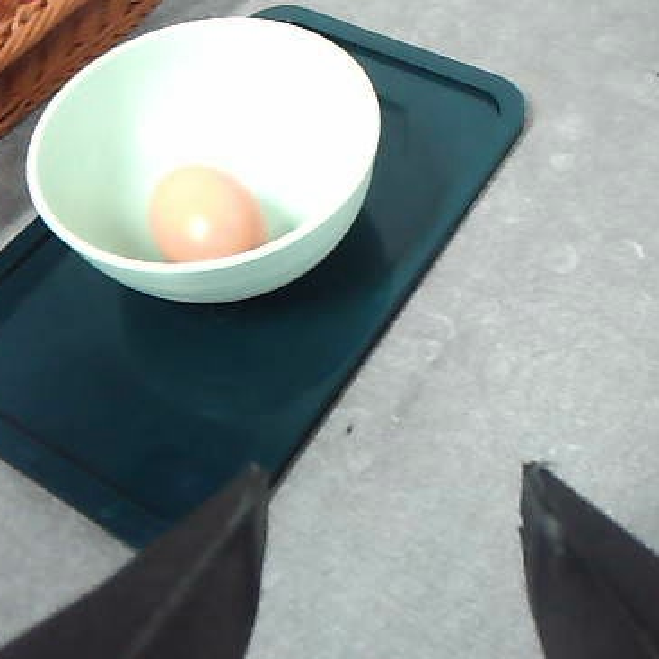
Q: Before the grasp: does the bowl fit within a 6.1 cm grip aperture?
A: no
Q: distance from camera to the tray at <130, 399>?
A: 31 cm
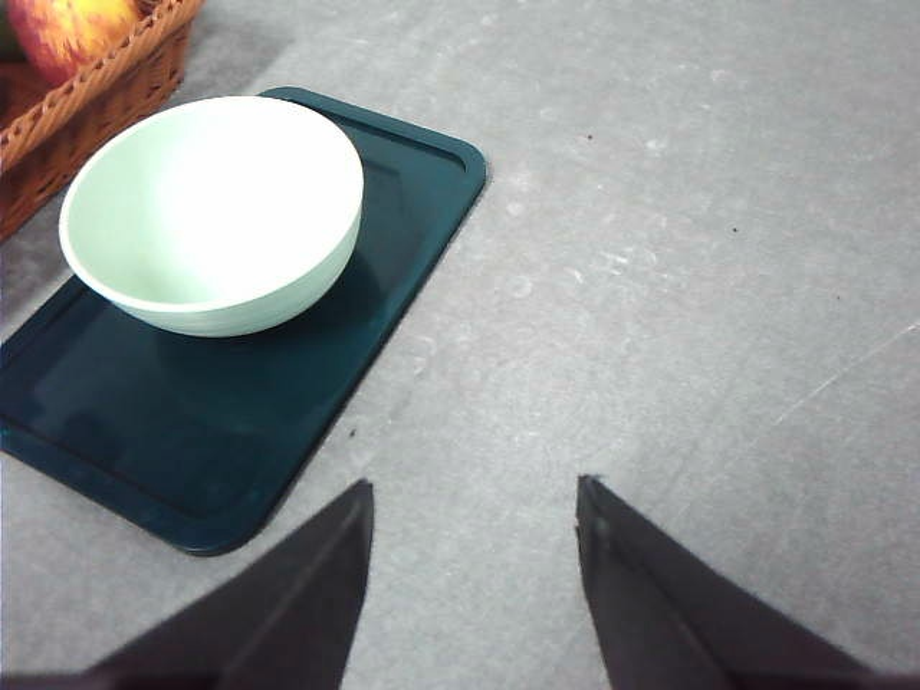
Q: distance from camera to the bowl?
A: 35 cm
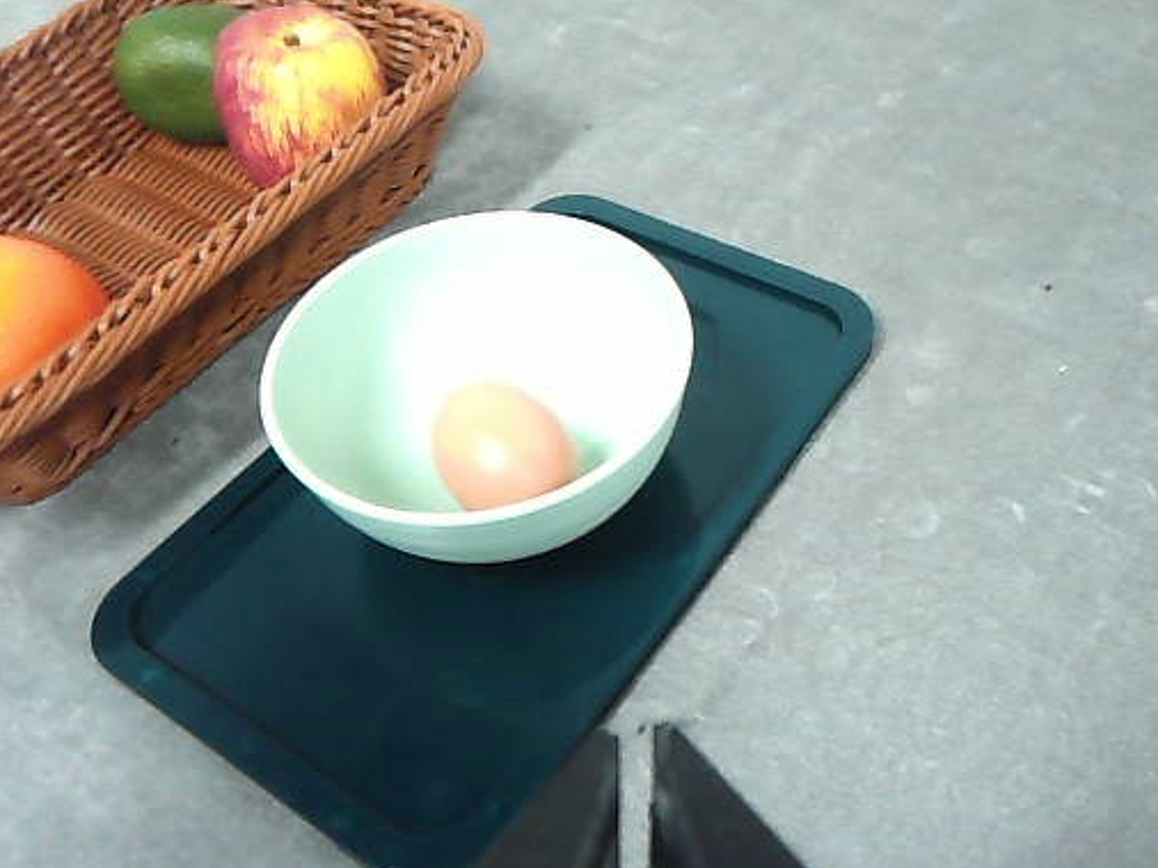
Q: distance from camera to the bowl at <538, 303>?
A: 37 cm
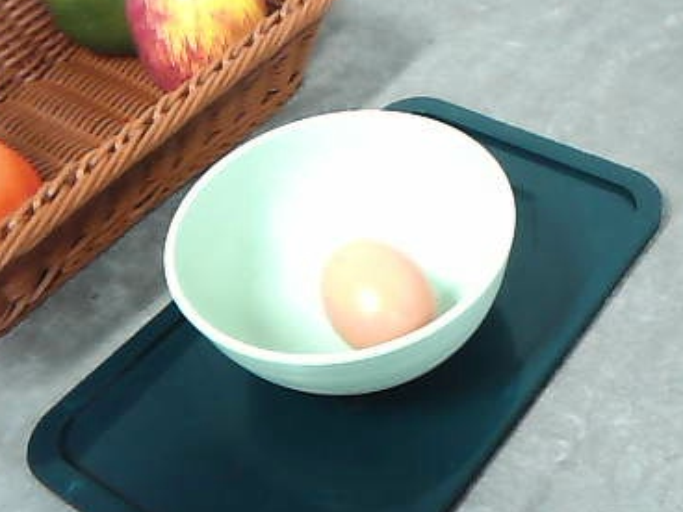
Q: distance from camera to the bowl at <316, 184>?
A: 37 cm
